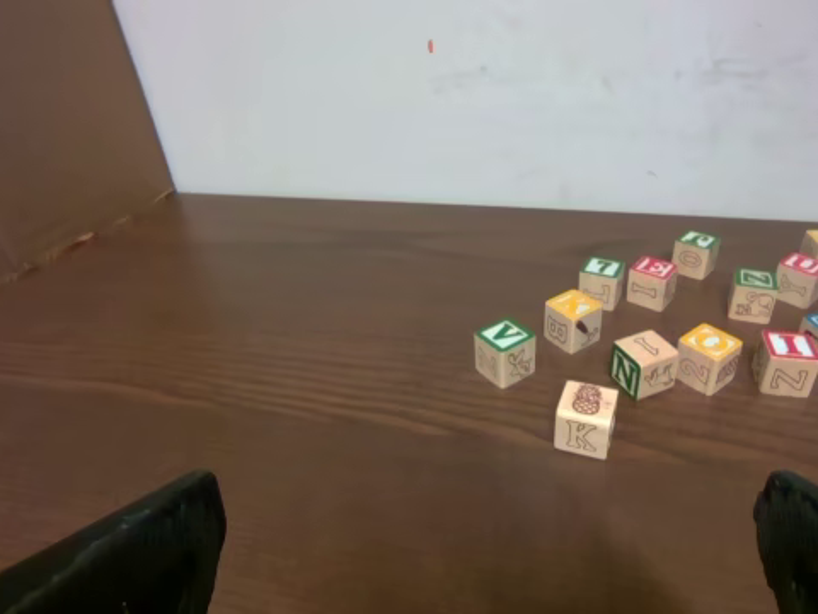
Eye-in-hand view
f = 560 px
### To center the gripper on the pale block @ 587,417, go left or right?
right

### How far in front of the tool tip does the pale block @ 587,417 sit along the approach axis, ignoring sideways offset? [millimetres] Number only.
173

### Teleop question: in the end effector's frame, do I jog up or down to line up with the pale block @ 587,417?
down

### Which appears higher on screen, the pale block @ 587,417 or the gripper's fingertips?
the pale block @ 587,417

